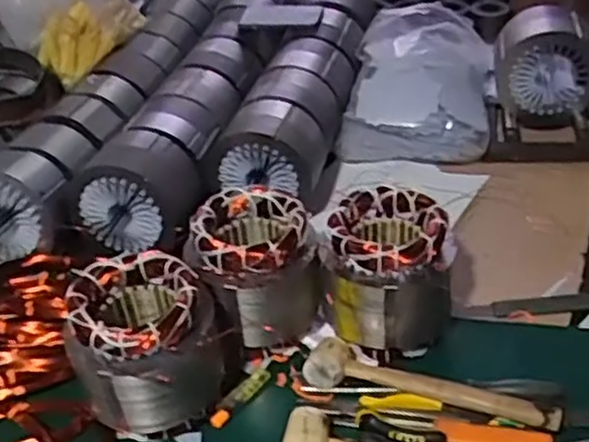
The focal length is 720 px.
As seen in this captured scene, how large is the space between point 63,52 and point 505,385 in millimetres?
930

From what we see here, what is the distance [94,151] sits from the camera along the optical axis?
42.65 inches

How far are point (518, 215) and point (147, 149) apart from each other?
1.756 ft

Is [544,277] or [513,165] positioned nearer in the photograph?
[544,277]

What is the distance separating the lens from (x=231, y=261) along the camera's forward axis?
0.79 m

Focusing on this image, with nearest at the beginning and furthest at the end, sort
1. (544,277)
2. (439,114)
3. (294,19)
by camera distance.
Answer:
(544,277)
(439,114)
(294,19)

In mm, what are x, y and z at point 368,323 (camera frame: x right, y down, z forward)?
(92, 127, 888)

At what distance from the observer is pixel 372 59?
4.101ft

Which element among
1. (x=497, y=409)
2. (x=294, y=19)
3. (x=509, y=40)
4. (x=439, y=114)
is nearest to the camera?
(x=497, y=409)

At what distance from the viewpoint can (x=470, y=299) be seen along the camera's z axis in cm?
99.1

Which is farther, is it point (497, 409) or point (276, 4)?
point (276, 4)

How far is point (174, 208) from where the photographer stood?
1.08 m

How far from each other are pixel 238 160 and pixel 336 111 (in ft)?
0.81

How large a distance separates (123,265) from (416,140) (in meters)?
0.60

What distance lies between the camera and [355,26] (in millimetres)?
1431

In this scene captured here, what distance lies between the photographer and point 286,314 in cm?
86.6

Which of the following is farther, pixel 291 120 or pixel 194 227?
pixel 291 120

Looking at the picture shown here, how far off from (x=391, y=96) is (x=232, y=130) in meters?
0.29

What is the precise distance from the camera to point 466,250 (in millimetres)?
987

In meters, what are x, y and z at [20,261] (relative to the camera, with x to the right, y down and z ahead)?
(-0.376, 0.056, 0.991)

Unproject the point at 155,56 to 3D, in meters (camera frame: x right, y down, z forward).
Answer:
(-0.257, -0.304, 1.333)

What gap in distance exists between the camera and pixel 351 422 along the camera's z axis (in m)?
0.77

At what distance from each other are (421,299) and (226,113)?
555mm
